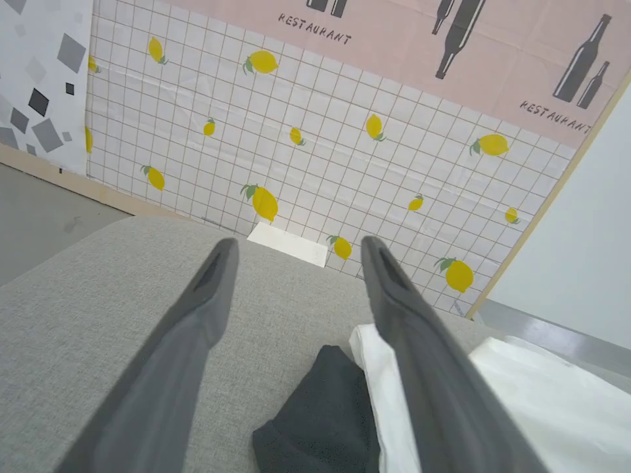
**Which one is less deep in the scene, the lemon-patterned panel seen at (327, 131) or the spot at pixel (145, 376)?**
The spot at pixel (145, 376)

**Quick one: depth of the spot at pixel (194, 311)?**
8.1 cm

**Camera distance of the spot at pixel (259, 265)?**
38.5 cm

